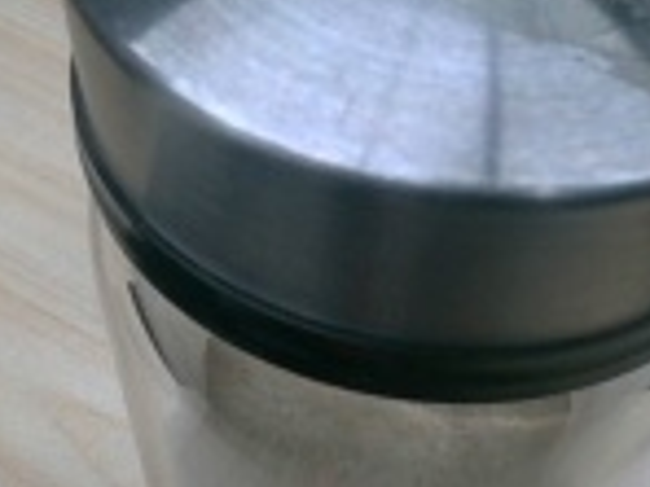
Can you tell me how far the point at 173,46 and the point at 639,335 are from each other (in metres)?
0.035

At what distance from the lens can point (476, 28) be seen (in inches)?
2.28

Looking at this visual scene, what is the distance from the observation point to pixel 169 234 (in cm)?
6.4

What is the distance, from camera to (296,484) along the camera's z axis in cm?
8.1

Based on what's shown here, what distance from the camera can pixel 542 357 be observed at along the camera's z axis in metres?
0.061

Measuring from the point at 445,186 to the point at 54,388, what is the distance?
128mm

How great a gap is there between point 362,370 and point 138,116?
0.022 metres

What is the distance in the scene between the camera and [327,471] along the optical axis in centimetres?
7.7

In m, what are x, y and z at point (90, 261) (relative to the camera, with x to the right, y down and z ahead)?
(-0.044, 0.003, 0.182)

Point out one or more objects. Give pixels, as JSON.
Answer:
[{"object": "powder-filled glass jar", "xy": [415, 484]}]

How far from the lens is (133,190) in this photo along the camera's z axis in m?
0.064

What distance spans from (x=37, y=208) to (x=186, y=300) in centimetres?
13.1

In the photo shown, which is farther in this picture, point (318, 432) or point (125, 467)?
point (125, 467)

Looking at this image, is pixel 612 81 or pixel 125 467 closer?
pixel 612 81

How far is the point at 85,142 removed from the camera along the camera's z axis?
0.070 m

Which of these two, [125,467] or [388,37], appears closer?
[388,37]

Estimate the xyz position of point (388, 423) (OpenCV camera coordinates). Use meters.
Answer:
(0.005, 0.013, 0.069)

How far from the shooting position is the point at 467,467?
0.074 m
